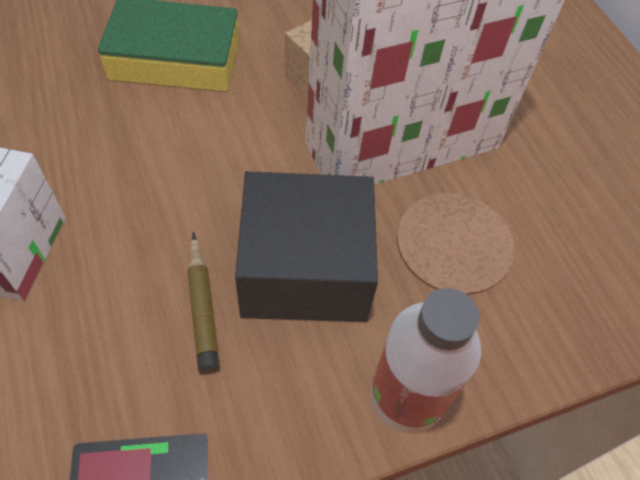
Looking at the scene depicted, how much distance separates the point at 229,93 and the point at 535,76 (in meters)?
0.29

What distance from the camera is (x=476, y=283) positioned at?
1.596 feet

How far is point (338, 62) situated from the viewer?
417mm

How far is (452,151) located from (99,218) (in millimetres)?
293

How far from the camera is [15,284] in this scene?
44.6cm

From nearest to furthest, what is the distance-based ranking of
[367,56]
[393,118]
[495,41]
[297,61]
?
[367,56]
[495,41]
[393,118]
[297,61]

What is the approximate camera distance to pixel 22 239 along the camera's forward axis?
0.44 meters

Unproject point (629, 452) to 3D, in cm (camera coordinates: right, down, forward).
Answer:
(60.9, 41.8, 125.8)

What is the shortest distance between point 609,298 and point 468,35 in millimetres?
229

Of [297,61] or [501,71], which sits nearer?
[501,71]

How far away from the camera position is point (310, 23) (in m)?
0.56

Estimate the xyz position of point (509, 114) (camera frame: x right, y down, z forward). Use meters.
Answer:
(0.155, -0.103, 0.524)

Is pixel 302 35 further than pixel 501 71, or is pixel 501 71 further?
pixel 302 35

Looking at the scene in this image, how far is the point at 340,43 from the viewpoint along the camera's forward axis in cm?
40.4

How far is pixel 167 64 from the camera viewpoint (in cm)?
55.8

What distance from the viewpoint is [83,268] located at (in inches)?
18.91

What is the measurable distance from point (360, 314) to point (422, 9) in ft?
0.68
